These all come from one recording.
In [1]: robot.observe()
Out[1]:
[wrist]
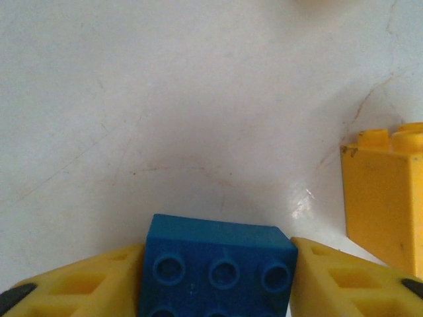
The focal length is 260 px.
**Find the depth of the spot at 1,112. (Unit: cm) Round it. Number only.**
8

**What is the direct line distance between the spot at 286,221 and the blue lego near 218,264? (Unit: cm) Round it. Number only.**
4

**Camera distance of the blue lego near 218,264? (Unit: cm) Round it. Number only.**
7

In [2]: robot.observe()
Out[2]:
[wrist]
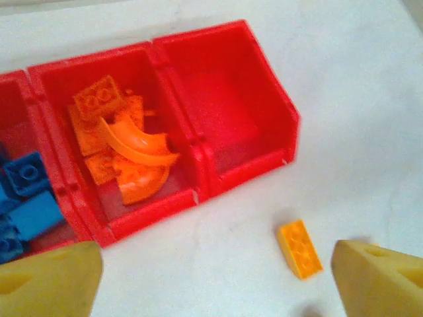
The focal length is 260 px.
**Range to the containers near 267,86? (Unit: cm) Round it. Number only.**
31

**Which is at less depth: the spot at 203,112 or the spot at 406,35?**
spot at 203,112

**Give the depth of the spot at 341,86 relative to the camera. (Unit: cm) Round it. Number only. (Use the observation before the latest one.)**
10

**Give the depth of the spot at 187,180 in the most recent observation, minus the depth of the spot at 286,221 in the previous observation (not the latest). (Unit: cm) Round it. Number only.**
20

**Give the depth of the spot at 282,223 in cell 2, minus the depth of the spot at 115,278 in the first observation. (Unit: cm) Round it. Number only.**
26

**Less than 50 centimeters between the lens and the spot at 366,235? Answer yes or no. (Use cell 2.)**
yes

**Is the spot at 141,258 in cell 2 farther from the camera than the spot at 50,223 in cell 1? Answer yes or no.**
yes

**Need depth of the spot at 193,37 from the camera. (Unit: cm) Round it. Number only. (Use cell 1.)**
9

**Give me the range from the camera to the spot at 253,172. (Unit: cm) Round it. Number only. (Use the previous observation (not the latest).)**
10

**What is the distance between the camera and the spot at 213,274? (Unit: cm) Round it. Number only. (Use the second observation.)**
30

